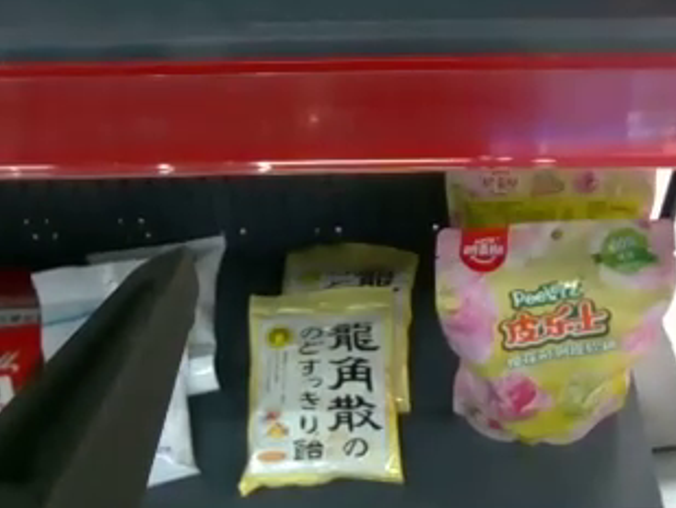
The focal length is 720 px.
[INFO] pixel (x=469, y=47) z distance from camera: 25cm.
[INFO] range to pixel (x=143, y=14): 28cm.
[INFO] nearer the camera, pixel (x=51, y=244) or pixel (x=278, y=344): Pixel (x=278, y=344).
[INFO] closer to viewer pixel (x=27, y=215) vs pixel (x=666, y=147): Pixel (x=666, y=147).
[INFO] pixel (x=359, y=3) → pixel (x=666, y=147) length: 13cm.
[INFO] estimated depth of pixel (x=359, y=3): 27cm.
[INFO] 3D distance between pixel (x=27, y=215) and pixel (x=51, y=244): 4cm.
